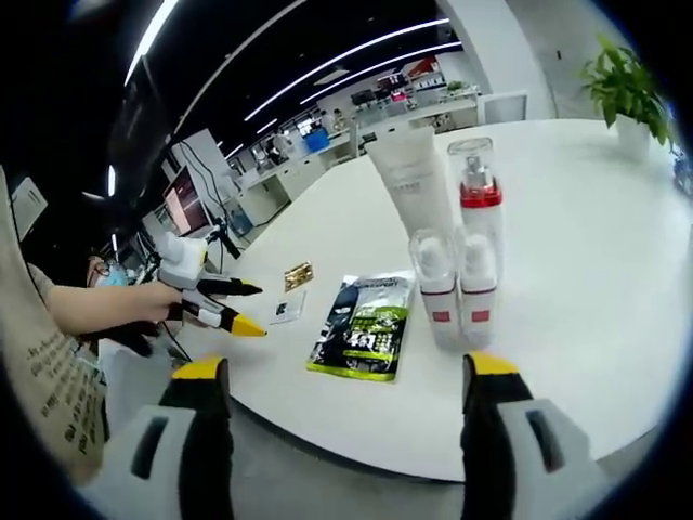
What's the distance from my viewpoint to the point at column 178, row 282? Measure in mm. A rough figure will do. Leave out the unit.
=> 261
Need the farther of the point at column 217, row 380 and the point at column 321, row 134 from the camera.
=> point at column 321, row 134
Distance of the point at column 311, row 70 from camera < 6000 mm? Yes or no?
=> Yes.
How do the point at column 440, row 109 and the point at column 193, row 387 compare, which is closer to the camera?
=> point at column 193, row 387
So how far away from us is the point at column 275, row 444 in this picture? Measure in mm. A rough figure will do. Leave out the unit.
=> 183
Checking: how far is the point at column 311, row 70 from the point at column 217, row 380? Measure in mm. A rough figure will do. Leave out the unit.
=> 5445
